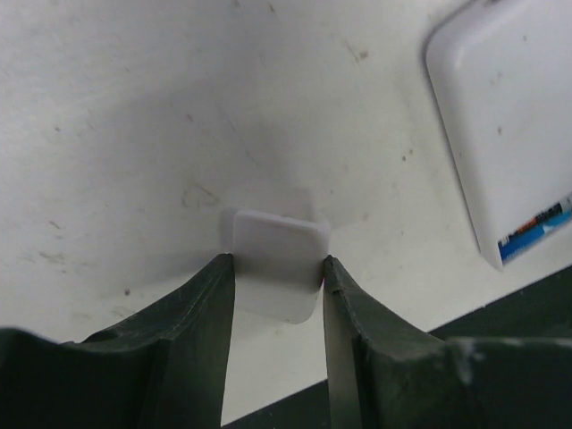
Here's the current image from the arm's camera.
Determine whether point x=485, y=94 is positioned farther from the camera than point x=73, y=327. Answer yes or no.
No.
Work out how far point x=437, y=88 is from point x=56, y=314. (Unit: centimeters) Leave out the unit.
16.1
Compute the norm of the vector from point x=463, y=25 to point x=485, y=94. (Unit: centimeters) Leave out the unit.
2.3
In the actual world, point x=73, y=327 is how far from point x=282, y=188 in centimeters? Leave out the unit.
9.8
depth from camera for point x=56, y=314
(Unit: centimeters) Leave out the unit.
14.5
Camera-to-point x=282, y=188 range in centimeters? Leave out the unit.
14.5
